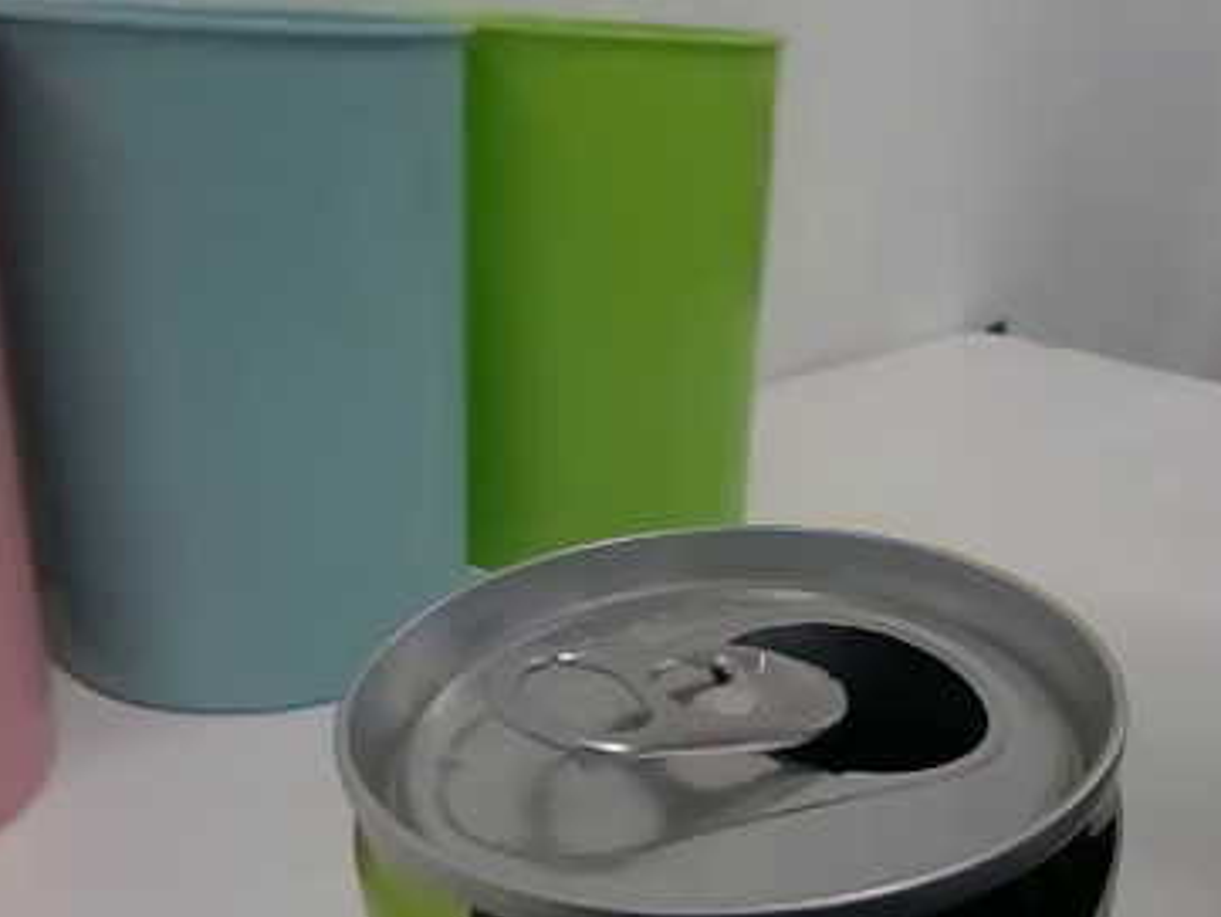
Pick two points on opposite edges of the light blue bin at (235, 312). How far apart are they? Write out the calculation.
Physical span ≈ 22.5 cm
Edges: (218, 11), (218, 708)
Span in the image = 708 - 11 = 697 px
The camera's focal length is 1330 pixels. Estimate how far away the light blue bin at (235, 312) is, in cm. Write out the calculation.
Depth = focal length * physical span / span in the image = 1330 * 22.5 / 697 = 42.9 cm
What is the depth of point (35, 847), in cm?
38.4
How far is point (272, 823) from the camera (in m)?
0.40
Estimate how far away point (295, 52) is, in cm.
37.9
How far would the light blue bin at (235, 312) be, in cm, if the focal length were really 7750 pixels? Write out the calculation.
Depth = focal length * physical span / span in the image = 7750 * 22.5 / 697 = 250.2 cm
